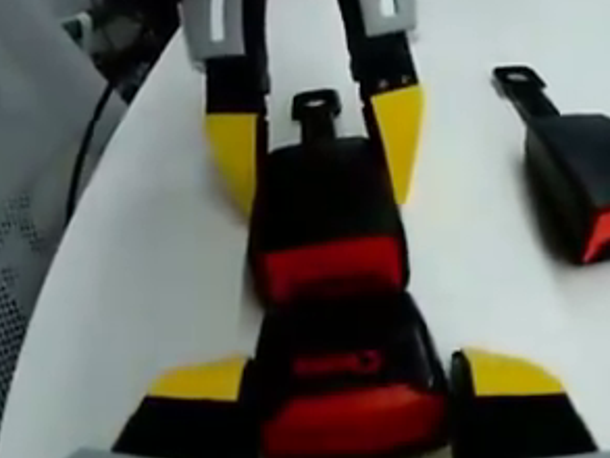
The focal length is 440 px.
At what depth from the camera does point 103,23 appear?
4.454 feet

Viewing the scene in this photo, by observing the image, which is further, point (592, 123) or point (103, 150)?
point (103, 150)

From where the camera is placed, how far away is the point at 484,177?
18.3cm

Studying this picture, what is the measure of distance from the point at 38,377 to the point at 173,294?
6.8 cm

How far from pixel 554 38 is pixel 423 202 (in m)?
0.217

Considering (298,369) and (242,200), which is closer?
(298,369)

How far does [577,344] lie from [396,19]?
0.135 m

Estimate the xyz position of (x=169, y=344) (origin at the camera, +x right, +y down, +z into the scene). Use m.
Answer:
(-0.049, 0.043, 0.150)

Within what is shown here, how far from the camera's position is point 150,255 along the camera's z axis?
18.3 cm

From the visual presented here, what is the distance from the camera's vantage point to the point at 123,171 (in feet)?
0.764

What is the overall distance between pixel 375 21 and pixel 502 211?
92 mm

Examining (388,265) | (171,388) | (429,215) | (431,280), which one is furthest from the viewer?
(429,215)

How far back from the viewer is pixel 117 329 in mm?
157

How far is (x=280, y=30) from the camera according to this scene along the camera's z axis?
355mm

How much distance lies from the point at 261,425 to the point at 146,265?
10.1cm

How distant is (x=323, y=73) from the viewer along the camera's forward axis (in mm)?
277

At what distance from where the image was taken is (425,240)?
0.165m

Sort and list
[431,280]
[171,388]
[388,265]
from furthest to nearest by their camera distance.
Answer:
[431,280], [388,265], [171,388]

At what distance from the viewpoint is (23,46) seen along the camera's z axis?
219mm

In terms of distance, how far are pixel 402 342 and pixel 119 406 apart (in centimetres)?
9.7

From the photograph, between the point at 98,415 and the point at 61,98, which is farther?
the point at 61,98

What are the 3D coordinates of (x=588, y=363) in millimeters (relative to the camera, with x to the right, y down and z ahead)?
(87, 46, 114)

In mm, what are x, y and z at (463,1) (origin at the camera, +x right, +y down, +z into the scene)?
(149, -214, 356)
